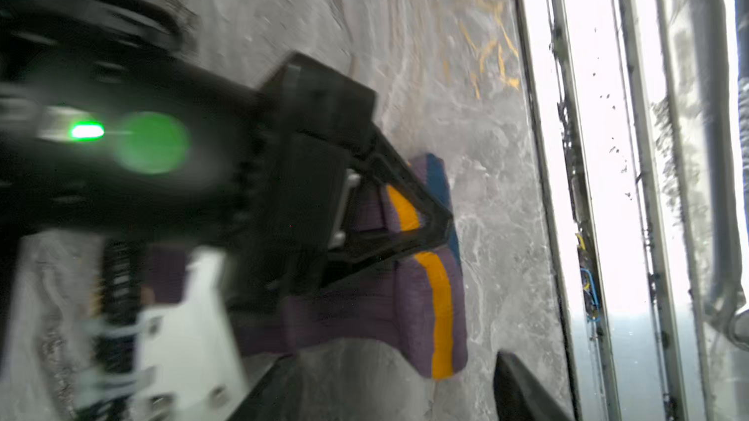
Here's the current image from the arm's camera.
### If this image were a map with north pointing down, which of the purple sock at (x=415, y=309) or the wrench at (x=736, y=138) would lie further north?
the purple sock

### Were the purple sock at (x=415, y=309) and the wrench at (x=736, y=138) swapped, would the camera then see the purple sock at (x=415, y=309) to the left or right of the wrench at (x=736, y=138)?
right

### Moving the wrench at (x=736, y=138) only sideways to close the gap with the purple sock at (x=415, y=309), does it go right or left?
left

